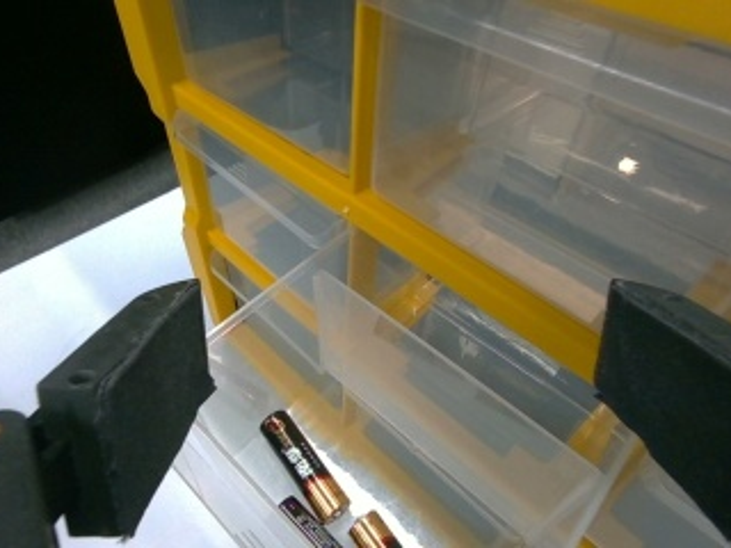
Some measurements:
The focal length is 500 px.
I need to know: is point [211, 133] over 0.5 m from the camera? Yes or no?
no
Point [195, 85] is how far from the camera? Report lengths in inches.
9.3 in
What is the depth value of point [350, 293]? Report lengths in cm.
17.7 cm
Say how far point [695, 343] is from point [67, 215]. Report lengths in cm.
151.5 cm
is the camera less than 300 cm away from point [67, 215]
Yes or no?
yes
